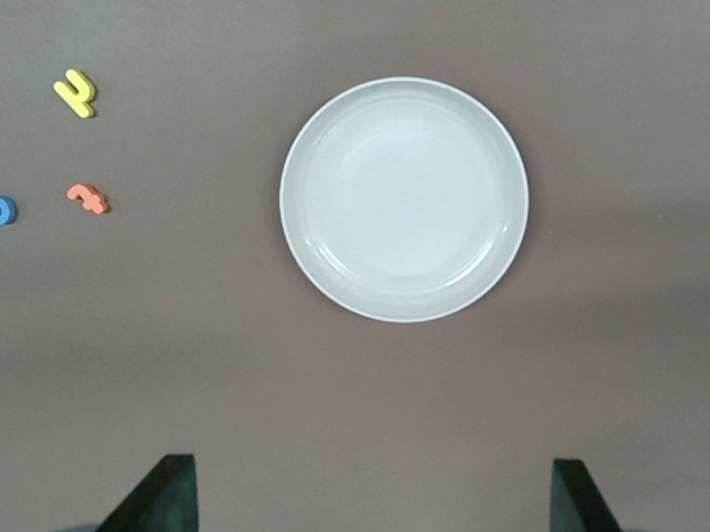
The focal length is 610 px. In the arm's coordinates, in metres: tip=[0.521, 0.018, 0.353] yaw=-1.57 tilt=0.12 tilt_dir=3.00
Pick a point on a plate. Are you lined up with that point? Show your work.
Plate: at (406, 194)
Where the gripper would land: (408, 226)
Error right in the image ≈ -0.002 m
Error up in the image ≈ 0.027 m
Image right, in the arm's axes = (cos(yaw), sin(yaw)) = (cos(-1.57), sin(-1.57)) = (0.001, -1.000)
Image up, in the arm's axes = (-sin(yaw), cos(yaw)) = (1.000, 0.001)
Move = error right × image right + error up × image up = -0.002 × (0.001, -1.000) + 0.027 × (1.000, 0.001) = (0.027, 0.002) m
Goal = tip + move = (0.521, 0.018) + (0.027, 0.002) = (0.548, 0.020) m
Distance to move = √(0.027² + 0.002²) = 0.027 m
Lined up (within 0.02 m)? 0.027 ≥ 0.02, so no
